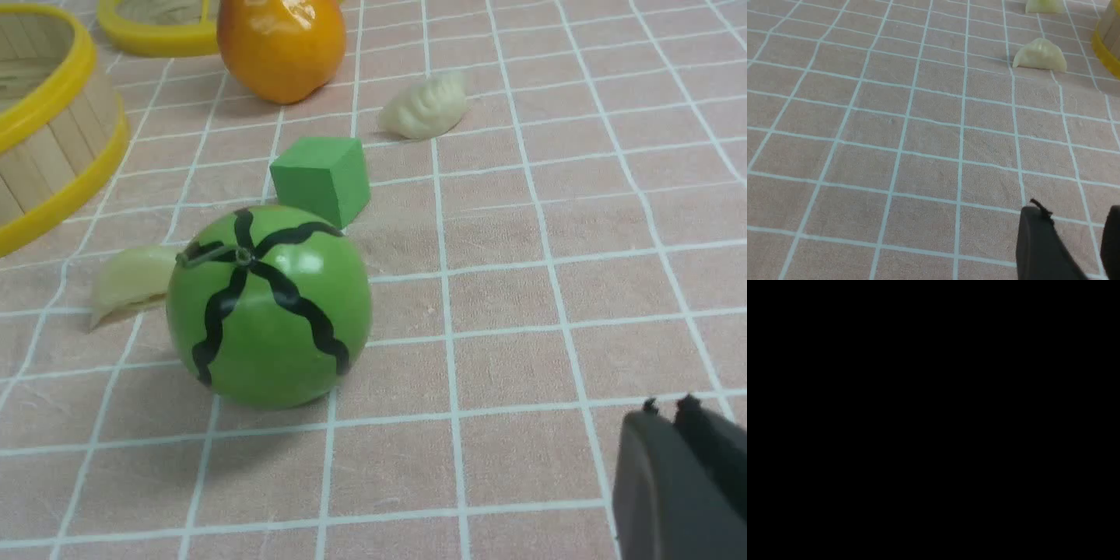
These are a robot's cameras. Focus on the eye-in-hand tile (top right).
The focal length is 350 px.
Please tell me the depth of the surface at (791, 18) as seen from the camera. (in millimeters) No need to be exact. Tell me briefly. Looks like 376 mm.
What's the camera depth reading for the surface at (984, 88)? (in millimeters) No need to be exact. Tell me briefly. Estimated at 342 mm.
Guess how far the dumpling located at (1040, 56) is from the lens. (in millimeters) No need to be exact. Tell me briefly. Depth: 383 mm.
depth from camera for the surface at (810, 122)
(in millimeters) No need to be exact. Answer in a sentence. The depth is 276 mm.
